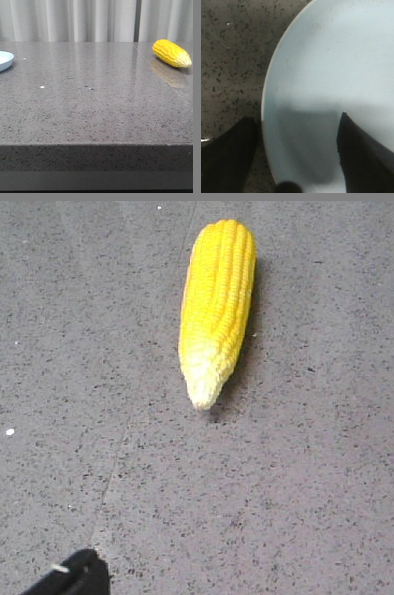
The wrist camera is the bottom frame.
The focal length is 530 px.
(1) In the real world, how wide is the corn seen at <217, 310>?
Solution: 1.9 in
